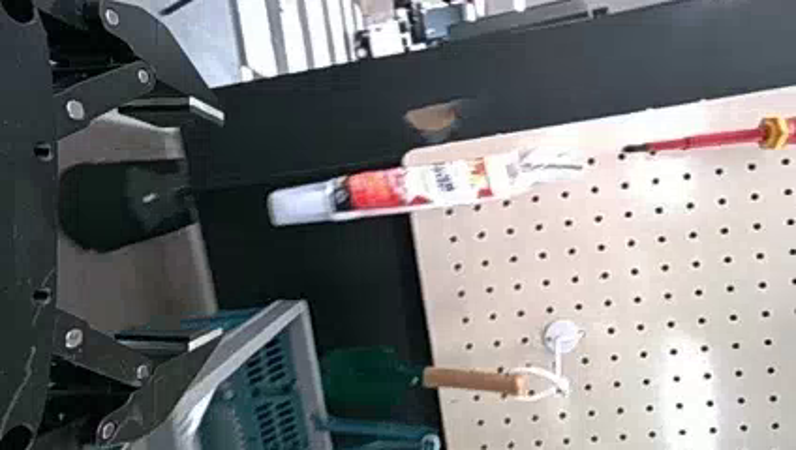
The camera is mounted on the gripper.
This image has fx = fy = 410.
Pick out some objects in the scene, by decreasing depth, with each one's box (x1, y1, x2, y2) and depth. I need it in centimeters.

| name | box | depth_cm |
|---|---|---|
| white plastic hook | [509, 321, 584, 401] | 41.7 |
| beige pegboard | [406, 88, 796, 450] | 40.1 |
| red glue tube | [267, 150, 582, 227] | 33.2 |
| red screwdriver | [623, 116, 796, 152] | 29.6 |

